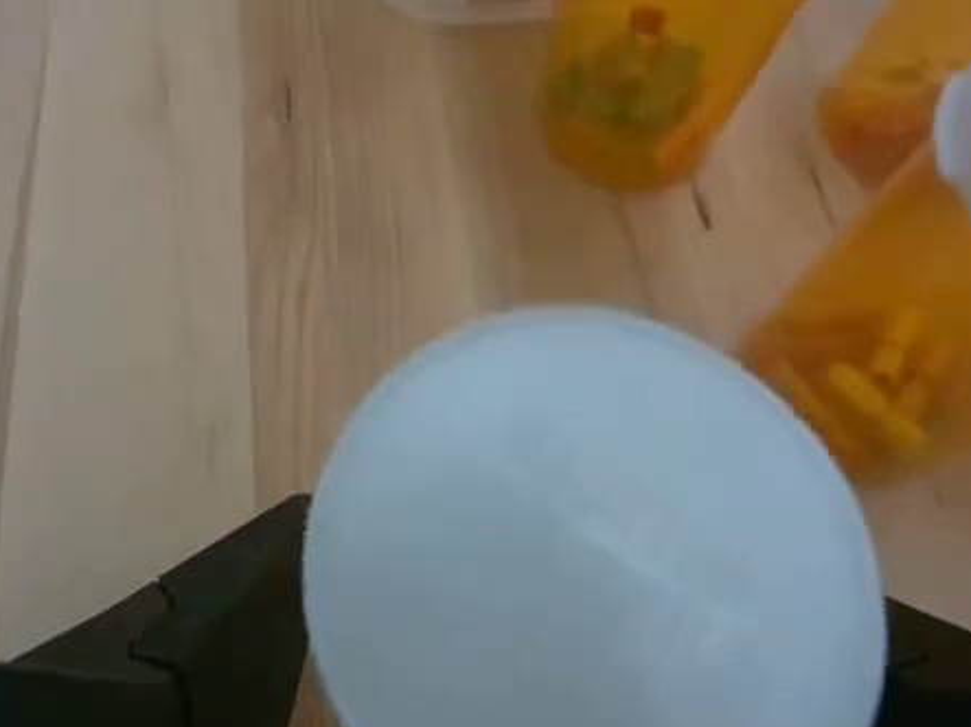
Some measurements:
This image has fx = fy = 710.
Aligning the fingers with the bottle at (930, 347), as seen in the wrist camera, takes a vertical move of 0.028 m up.
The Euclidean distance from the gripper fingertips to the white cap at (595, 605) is 0.056 m.
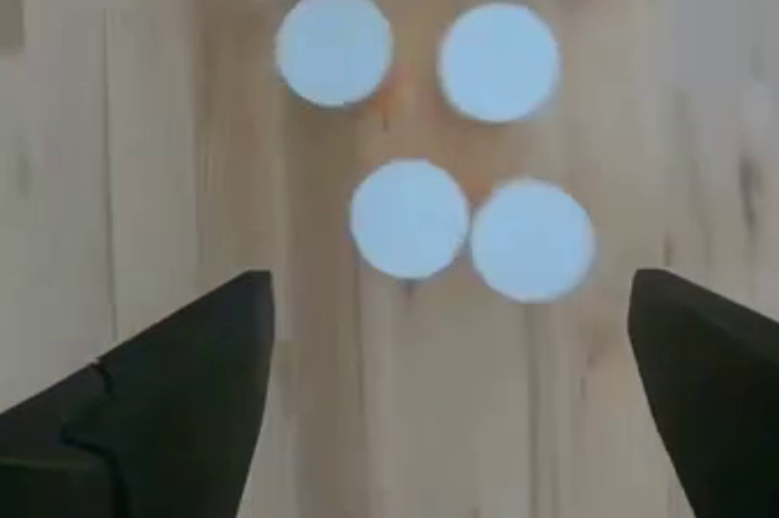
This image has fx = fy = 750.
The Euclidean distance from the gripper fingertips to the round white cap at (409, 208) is 0.175 m.
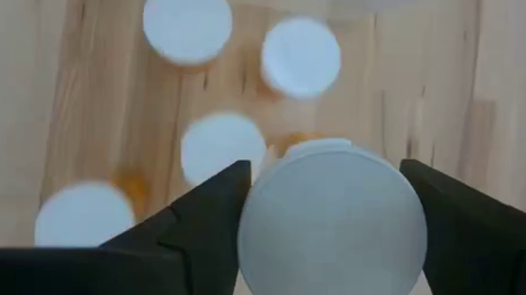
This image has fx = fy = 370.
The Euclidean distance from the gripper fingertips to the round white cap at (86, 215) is 0.135 m.
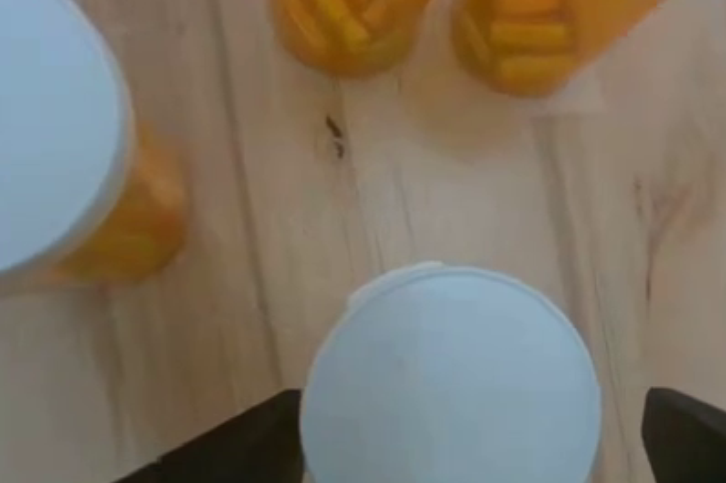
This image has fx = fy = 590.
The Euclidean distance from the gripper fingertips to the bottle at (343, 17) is 0.095 m.
